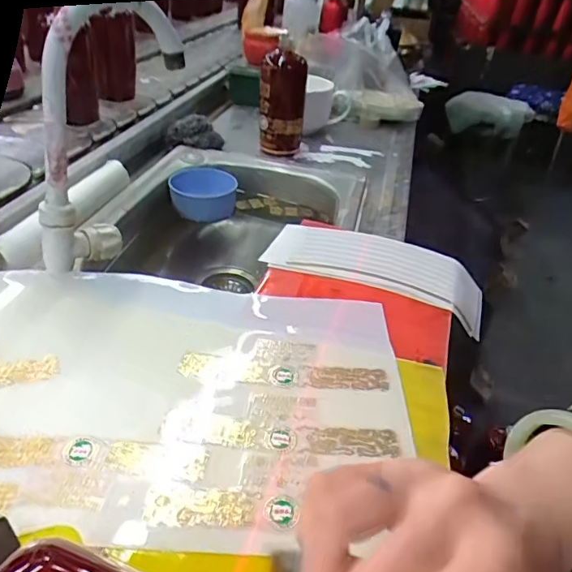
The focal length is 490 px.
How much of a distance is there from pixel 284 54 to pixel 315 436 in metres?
0.649

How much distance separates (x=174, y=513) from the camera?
339 mm

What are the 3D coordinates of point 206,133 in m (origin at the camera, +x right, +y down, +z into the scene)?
(-0.141, -0.271, 0.868)

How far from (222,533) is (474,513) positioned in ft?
0.682

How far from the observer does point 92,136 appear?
2.601 ft

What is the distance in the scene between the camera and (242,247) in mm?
879

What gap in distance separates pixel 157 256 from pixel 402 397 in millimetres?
532

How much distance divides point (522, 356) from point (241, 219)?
3.414ft

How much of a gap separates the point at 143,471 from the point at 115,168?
1.626 feet

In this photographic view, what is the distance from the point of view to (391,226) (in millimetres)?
716

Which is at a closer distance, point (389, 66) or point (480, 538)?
point (480, 538)

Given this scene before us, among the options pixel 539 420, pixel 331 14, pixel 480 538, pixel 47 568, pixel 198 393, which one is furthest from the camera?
pixel 331 14

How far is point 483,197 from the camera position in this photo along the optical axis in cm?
270.7

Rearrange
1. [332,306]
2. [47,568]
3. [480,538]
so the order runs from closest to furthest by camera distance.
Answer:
[480,538]
[47,568]
[332,306]

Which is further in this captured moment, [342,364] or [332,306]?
[332,306]

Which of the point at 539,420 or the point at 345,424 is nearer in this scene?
the point at 539,420

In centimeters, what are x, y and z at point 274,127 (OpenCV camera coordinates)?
(-2.0, -27.9, 86.1)

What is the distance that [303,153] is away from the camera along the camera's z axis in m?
0.911

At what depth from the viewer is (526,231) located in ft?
7.738

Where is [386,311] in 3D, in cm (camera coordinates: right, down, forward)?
(11.2, 2.8, 54.2)

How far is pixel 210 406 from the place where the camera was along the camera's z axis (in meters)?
0.414

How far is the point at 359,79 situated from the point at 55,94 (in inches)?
29.89

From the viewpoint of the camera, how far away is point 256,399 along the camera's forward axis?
0.421 metres
